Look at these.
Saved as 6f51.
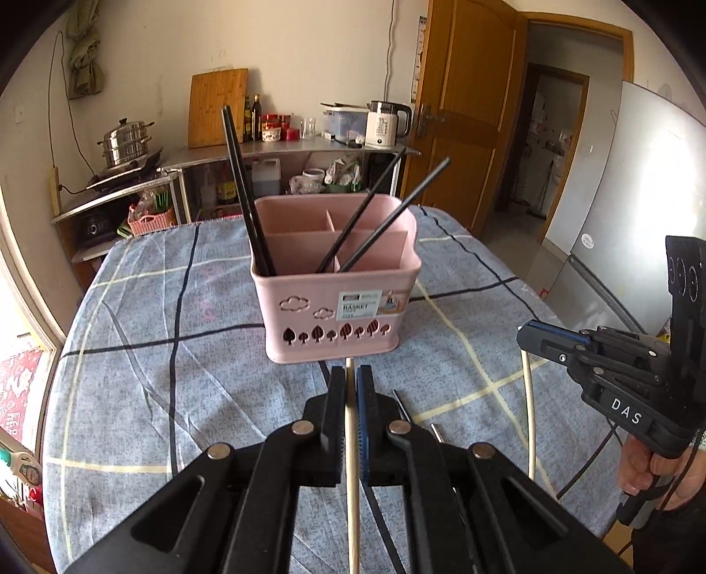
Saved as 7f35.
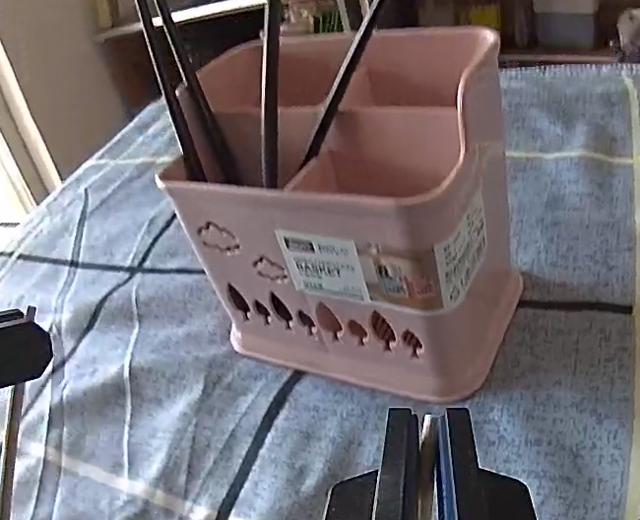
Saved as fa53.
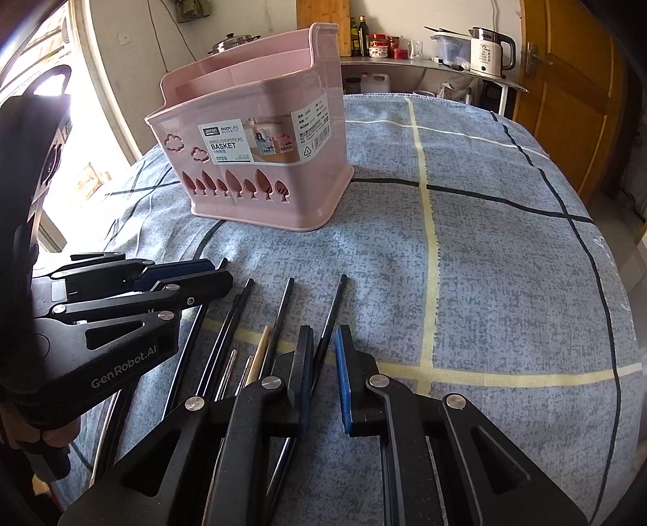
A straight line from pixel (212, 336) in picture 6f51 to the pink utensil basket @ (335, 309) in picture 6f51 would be 0.152 m long.
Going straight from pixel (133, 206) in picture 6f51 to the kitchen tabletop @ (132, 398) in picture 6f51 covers 1.155 m.
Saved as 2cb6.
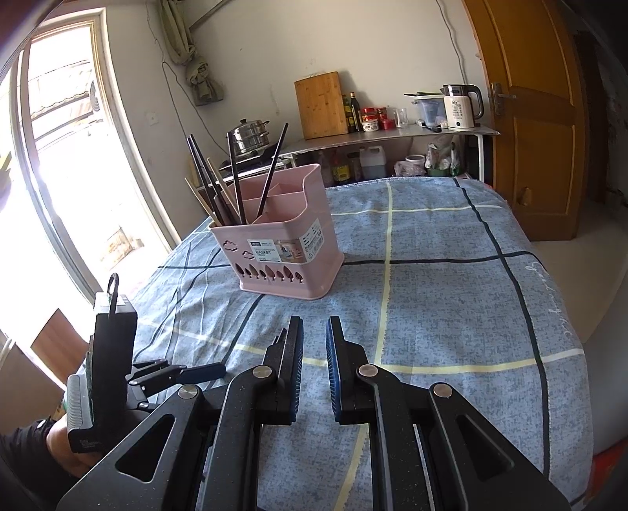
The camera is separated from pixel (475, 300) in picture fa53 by 0.123 m.
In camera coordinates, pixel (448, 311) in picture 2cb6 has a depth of 0.215 m.
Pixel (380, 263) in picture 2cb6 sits 0.313 m from the camera.
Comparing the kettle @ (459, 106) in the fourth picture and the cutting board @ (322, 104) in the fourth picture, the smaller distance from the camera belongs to the kettle.
